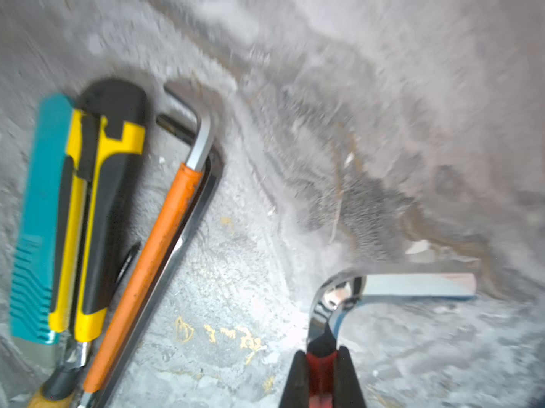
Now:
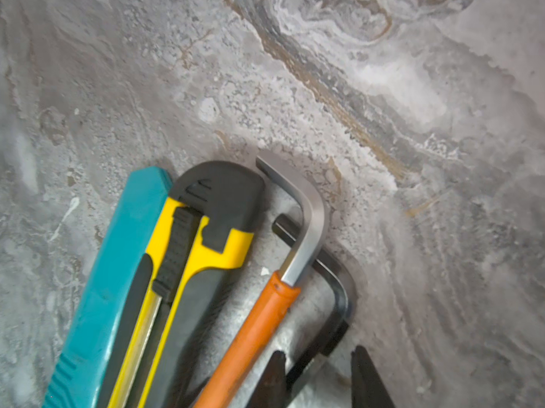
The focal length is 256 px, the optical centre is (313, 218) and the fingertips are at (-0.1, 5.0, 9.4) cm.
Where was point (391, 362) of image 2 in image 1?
[251, 201]
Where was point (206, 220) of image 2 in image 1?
[104, 118]
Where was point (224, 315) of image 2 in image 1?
[138, 196]
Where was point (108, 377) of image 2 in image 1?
[58, 251]
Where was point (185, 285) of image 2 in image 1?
[100, 168]
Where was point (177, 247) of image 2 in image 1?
[88, 142]
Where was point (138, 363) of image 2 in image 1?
[79, 234]
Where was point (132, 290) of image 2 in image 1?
[62, 184]
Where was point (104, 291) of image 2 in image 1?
[41, 193]
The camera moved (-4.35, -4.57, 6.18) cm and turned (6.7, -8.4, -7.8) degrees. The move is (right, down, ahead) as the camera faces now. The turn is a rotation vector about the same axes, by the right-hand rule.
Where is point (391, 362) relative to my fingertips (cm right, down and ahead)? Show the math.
Match in image 1: (251, 201)
Lens distortion: small
With the camera's turn undone = (251, 201) rotated by (-6.7, 8.4, 7.8) degrees = (290, 225)
Parallax in y = 225 - 362 = -137 px
Pixels from centre = 225 - 218 = 7 px
Depth = (focal length * move down - pixels from centre * move ahead) / parallax = (256 * (-4.57) - 7 * 6.18) / (-137) = (-1169.92 - 43.26) / (-137) = -1213.18 / (-137) = 8.9 cm
Right of the camera ~ 2.7 cm
Down from the camera ~ 4.7 cm
From the fingertips = (right, down, depth) - fingertips = (2.7, 4.7, 8.9) - (-0.1, 5.0, 9.4) = (2.8, -0.3, -0.5) cm
Between the fingers? maybe
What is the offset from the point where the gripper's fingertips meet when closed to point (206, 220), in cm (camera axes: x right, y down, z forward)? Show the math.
Match in image 1: (104, 118)
Lens distortion: small, but non-square pixels can throw off triangulation
Estimated depth ~ 9.4 cm
Right of the camera = (x - centre x) * depth / focal length = (206 - 313) * 9.4 / 256 = -3.9 cm
Down from the camera = (y - centre y) * depth / focal length = (220 - 218) * 9.4 / 256 = 0.1 cm
From the fingertips = (right, down, depth) - fingertips = (-3.9, 0.1, 9.4) - (-0.1, 5.0, 9.4) = (-3.8, -4.9, 0.0) cm
Between the fingers? no
